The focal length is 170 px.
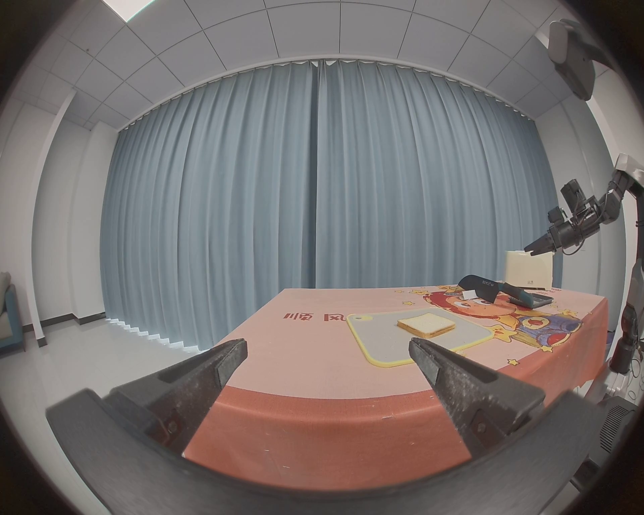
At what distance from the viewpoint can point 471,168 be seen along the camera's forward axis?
1108 mm

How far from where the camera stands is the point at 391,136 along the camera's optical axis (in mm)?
1133

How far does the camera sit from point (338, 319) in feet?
1.221

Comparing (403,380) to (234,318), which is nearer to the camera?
(403,380)

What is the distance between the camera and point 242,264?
4.082 feet

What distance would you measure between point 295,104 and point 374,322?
5.424 ft

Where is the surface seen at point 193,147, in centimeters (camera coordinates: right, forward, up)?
(-118.3, 120.6, 101.1)

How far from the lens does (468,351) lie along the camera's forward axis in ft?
0.636

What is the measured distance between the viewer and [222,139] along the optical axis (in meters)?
1.191

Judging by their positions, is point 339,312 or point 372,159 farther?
point 372,159

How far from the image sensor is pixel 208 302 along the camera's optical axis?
1.253 meters

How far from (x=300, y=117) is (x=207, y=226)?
1.136m

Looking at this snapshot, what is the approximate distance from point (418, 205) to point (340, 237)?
628 millimetres

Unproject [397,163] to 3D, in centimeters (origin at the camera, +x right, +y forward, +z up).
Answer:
(55.7, 113.5, 69.9)

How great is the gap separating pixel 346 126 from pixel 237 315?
1.691 metres

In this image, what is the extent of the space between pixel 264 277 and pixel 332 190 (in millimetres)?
781

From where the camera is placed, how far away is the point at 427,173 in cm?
112.9

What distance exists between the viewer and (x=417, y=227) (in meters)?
1.147

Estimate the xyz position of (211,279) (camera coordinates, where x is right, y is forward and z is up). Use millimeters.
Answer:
(-876, 1240, -173)

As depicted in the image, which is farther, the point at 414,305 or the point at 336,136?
the point at 336,136

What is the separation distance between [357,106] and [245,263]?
1548mm

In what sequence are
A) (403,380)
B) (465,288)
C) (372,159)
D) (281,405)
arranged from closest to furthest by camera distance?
(281,405), (403,380), (465,288), (372,159)

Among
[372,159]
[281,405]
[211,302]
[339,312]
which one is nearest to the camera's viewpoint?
[281,405]
